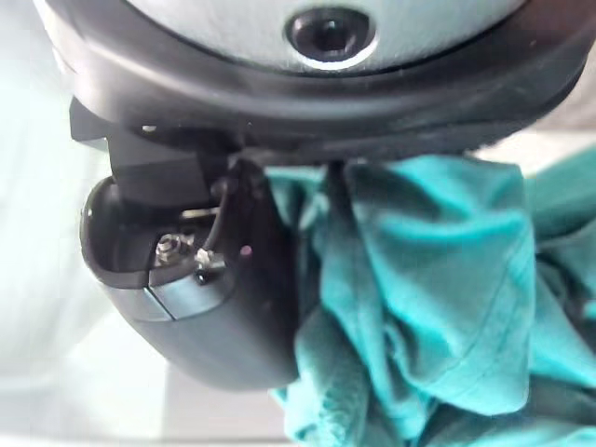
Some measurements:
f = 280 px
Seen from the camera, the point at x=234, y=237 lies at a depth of 62 millimetres.
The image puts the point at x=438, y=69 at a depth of 48 millimetres.
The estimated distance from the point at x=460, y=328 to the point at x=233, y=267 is 54 millimetres.
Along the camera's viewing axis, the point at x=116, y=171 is 62 millimetres out.
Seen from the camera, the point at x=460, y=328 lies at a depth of 65 millimetres.
